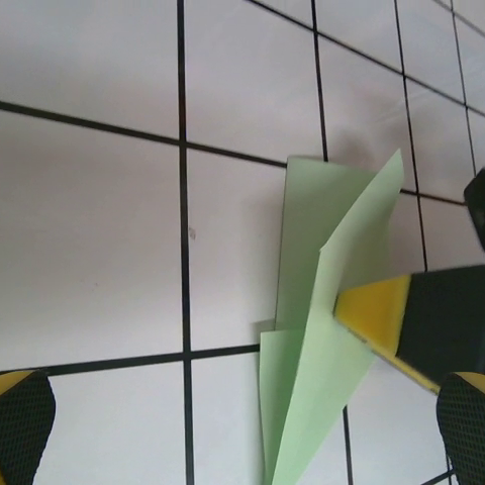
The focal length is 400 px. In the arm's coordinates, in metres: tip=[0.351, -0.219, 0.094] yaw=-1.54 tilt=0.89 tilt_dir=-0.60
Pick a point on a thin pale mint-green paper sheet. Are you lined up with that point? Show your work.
Thin pale mint-green paper sheet: at (338, 207)
Going straight down, the gripper lands at: (120, 365)
Offset right in the picture ≈ 0.133 m
Offset up in the picture ≈ 0.090 m
Picture right, in the arm's axes = (cos(yaw), sin(yaw)) = (cos(-1.54), sin(-1.54)) = (0.031, -1.000)
Picture up, in the arm's axes = (-sin(yaw), cos(yaw)) = (1.000, 0.031)
Move = offset right × picture right + offset up × picture up = 0.133 × (0.031, -1.000) + 0.090 × (1.000, 0.031) = (0.094, -0.130) m
Target = tip + move = (0.351, -0.219) + (0.094, -0.130) = (0.445, -0.349) m
Distance to move = √(0.094² + (-0.130)²) = 0.160 m
Lined up (within 0.02 m)? 0.160 ≥ 0.02, so no
